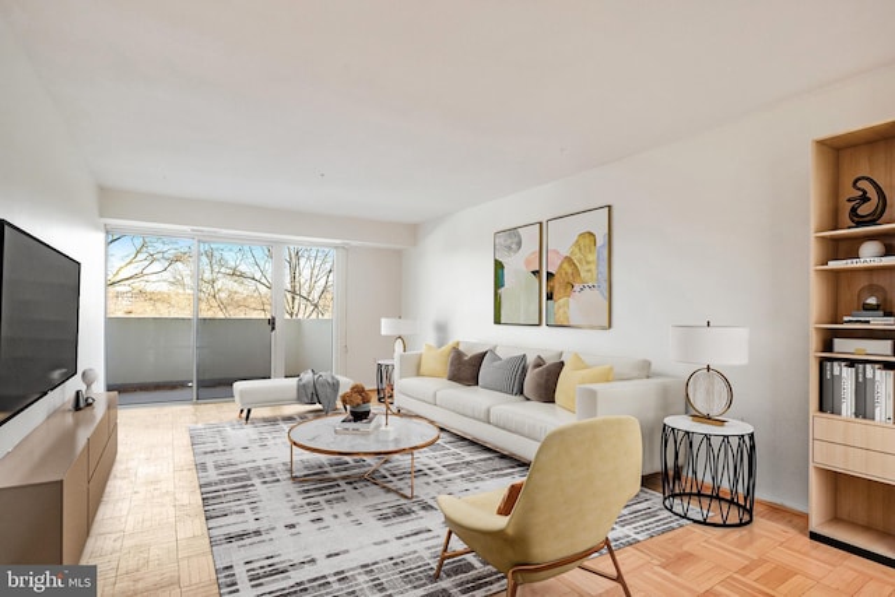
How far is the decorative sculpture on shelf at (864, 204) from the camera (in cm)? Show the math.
Edge pixels: (865, 175), (865, 226)
True size ≈ 27.7 cm
Apparent size = 226 − 175 = 51 px
Focal length ≈ 490 px
Distance from the camera = focal length × true size / apparent size = 490 × 27.7 / 51 = 266.1 cm
